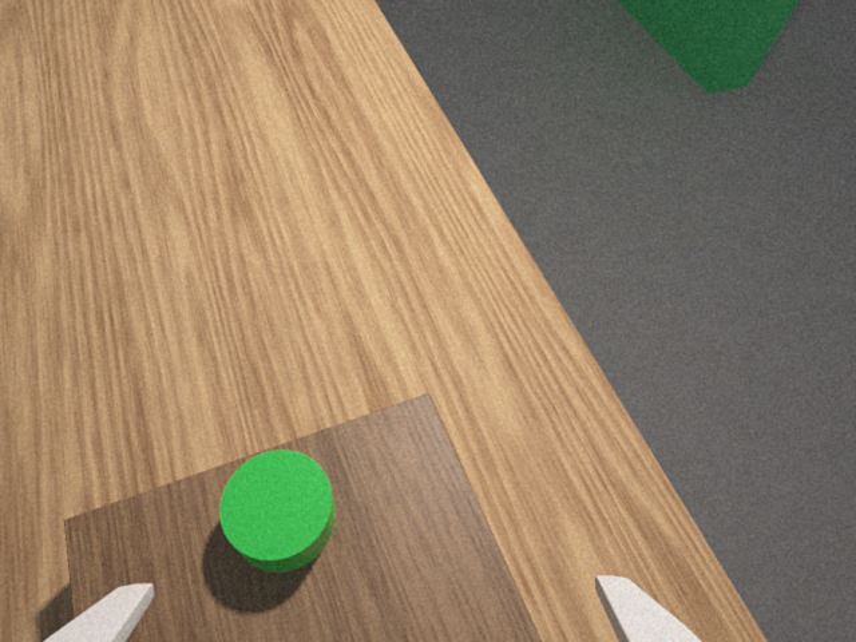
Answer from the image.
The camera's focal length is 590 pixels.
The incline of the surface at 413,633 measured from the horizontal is 0 deg.
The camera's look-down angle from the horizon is 57 deg.
